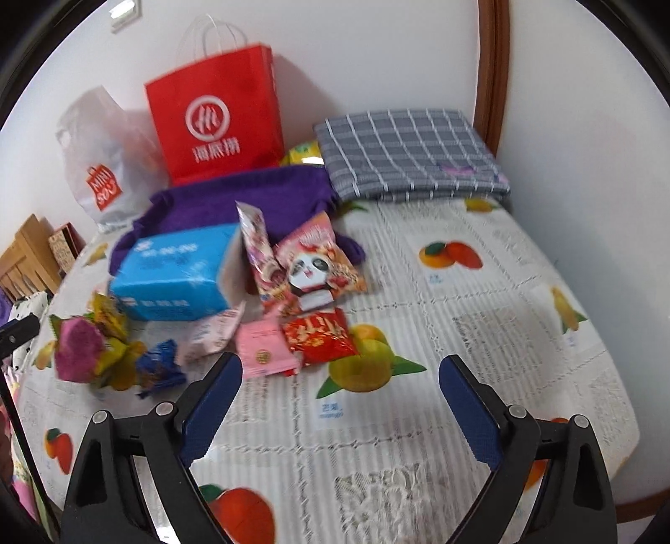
Relative to the camera, the surface at (252,485) sits at a depth of 5.3 inches.
The distance between the lens and the surface at (340,337) is 7.8 inches.
The camera depth at the surface at (471,112) is 18.0 inches.
The Euclidean distance from the surface at (418,219) to the surface at (340,337) measures 8.9 inches.
The estimated distance from the surface at (252,485) to the surface at (219,332) is 5.0 inches.
In the comparison between the surface at (228,111) and the surface at (219,332), the closer to the camera is the surface at (219,332).
The distance from the camera to the surface at (418,219) is 13.5 inches.
The camera depth at the surface at (325,190) is 13.2 inches.
